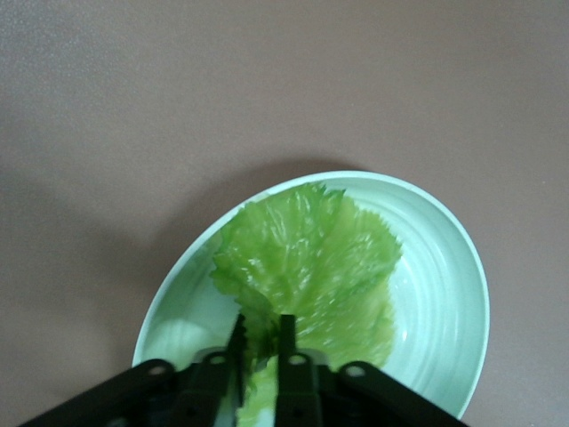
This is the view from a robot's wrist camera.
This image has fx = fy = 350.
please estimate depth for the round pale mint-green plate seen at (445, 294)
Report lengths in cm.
20.5
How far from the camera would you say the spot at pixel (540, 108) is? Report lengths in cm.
23.0
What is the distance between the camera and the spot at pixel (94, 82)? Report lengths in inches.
5.8
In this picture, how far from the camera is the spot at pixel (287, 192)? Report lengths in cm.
15.4
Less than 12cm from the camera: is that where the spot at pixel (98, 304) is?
No
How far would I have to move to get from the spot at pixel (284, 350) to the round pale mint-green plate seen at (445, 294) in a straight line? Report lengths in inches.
4.8
